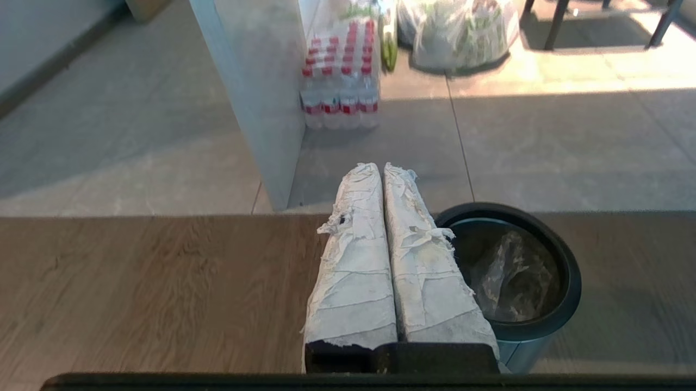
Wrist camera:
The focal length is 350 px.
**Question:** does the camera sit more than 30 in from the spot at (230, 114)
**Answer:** yep

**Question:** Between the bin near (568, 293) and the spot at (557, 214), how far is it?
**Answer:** Estimated: 22.3 in.

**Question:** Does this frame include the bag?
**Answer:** yep

